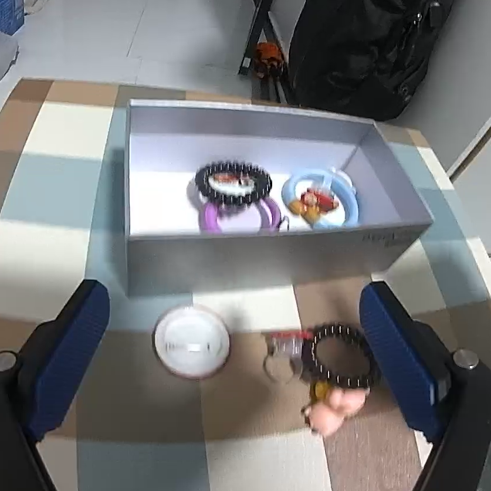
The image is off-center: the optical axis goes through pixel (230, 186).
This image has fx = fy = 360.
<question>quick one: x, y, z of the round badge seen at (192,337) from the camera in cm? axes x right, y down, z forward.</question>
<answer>[-2.2, 7.8, 18.5]</answer>
